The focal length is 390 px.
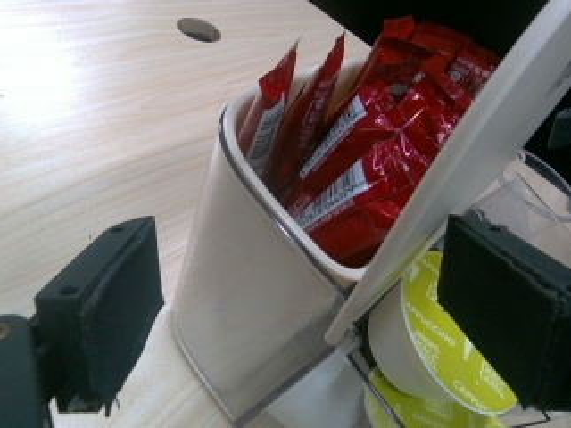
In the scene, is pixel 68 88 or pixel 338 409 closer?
pixel 338 409

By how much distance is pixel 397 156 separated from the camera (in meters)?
0.112

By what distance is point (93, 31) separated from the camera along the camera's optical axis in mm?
352

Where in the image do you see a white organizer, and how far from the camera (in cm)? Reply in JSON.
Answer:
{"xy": [241, 295], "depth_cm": 13.6}

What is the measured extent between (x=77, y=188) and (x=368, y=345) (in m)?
0.202

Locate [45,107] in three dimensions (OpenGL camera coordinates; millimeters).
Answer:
(-177, 78, -274)

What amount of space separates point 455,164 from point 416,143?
0.070 meters

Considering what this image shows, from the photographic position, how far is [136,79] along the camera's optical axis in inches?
13.00

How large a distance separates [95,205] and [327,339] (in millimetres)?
193

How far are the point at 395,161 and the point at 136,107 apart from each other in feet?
0.850

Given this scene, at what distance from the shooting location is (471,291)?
8.2 cm

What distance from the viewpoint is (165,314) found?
212mm

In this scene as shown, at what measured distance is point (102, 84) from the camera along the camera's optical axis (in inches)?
12.25

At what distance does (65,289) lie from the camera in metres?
0.063

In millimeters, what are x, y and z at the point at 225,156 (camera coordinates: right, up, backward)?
(-17, 17, -112)

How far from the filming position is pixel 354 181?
4.49 inches

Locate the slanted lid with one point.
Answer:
(489, 134)

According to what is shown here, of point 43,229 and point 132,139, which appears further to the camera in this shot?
point 132,139

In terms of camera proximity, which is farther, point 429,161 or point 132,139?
point 132,139
